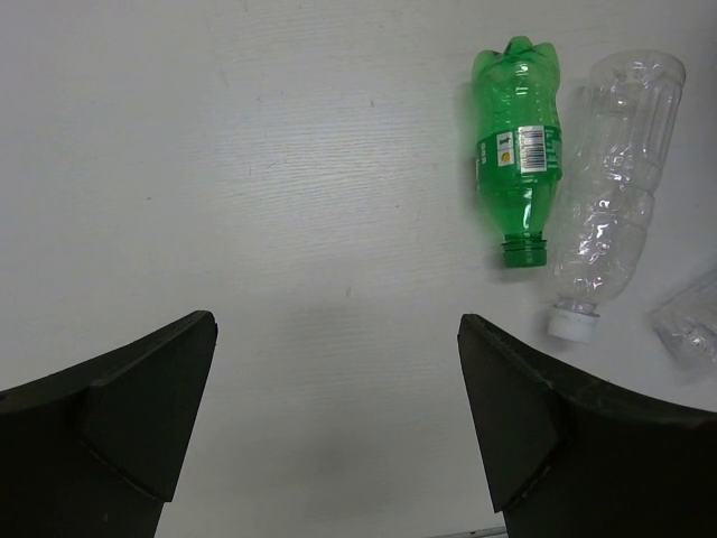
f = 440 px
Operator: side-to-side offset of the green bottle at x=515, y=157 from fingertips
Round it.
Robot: right: 12 centimetres
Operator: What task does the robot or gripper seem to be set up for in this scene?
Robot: It seems to be set up to pick up or sort empty plastic bottles from a white surface.
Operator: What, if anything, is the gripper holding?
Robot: The gripper isn't holding anything; the space between its jaws is empty.
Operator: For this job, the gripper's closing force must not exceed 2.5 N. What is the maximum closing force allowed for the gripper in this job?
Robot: The maximum closing force allowed is 2.5 N.
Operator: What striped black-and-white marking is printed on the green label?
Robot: A barcode
